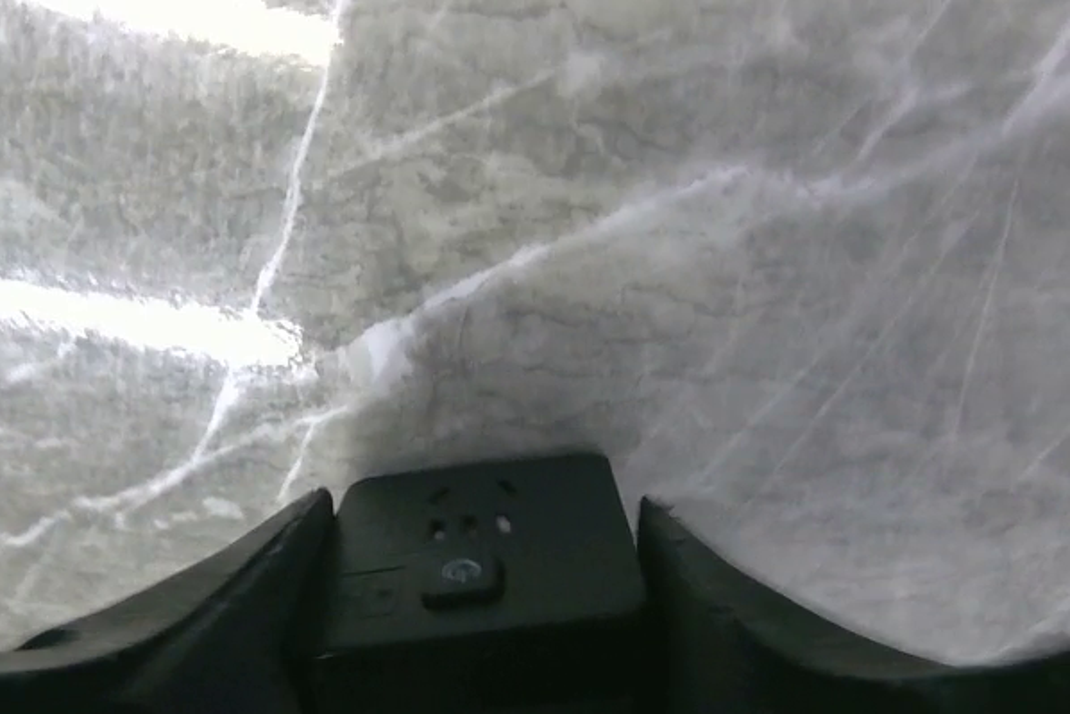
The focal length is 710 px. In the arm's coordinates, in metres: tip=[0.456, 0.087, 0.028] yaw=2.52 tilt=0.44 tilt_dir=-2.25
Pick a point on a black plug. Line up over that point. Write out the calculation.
Black plug: at (462, 546)
Going straight down, the gripper lands at: (486, 513)
Offset right in the picture ≈ -0.004 m
Offset up in the picture ≈ 0.007 m (measured parallel to the ground, though from here the point appears below the landing spot)
Picture right, in the arm's axes = (cos(yaw), sin(yaw)) = (cos(2.52), sin(2.52)) = (-0.813, 0.582)
Picture up, in the arm's axes = (-sin(yaw), cos(yaw)) = (-0.582, -0.813)
Move = offset right · picture right + offset up · picture up = -0.004 · (-0.813, 0.582) + 0.007 · (-0.582, -0.813) = (-0.001, -0.008) m
Goal = tip + move = (0.456, 0.087) + (-0.001, -0.008) = (0.455, 0.079) m
Length of the move = √((-0.001)² + (-0.008)²) = 0.008 m
Already lined up (within 0.02 m)? 0.008 < 0.02, so yes
